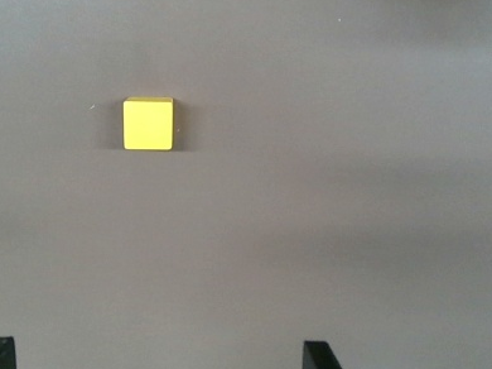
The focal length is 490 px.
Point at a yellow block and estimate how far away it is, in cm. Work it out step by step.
Position in the image: (146, 115)
Edge pixels: (148, 97), (148, 149)
Size in pixels = 149 − 97 = 52 px
Physical size ≈ 5.3 cm
Distance from the camera = focal length × physical size / size in pixels = 490 × 5.3 / 52 = 49.9 cm
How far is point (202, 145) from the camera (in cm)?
55.7
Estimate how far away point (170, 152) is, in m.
0.559
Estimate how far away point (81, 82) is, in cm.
54.1
